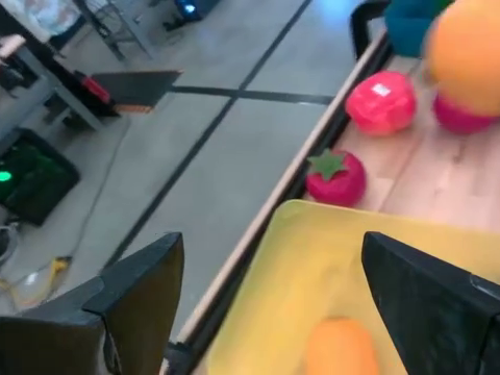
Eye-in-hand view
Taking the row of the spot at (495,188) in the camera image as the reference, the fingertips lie below it.
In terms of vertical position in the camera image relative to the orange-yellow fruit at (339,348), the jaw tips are further up.
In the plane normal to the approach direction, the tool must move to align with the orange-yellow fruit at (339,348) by 2.6 inches to the right and 6.0 inches down.
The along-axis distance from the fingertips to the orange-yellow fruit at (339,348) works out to 4.4 inches.
